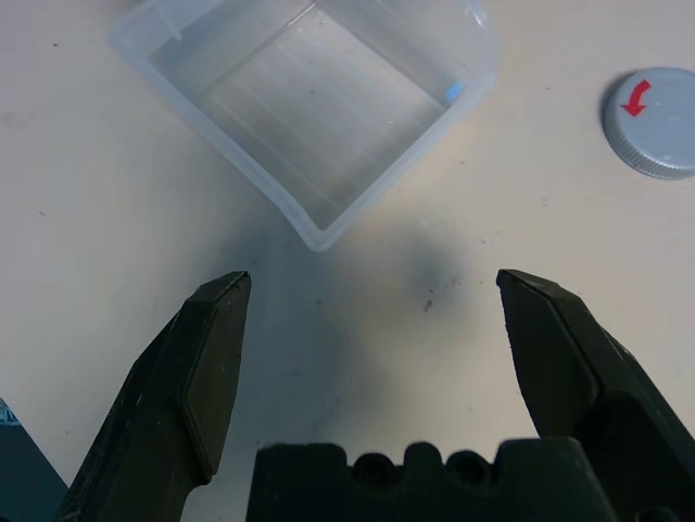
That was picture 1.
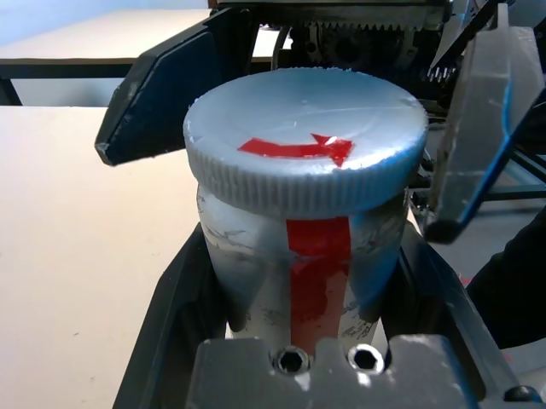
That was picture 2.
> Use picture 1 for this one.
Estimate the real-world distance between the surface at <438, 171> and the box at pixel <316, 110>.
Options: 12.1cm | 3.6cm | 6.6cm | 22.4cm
6.6cm
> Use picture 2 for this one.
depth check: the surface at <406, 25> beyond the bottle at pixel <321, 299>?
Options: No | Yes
Yes
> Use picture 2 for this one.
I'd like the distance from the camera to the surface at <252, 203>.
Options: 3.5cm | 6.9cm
6.9cm
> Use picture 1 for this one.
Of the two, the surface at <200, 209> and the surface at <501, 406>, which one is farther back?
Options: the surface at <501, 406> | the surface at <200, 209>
the surface at <200, 209>
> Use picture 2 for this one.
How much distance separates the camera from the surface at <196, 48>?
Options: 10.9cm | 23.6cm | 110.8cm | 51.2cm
10.9cm
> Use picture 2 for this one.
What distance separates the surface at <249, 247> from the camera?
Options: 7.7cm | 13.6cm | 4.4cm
7.7cm
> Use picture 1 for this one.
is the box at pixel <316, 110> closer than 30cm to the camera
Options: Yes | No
Yes
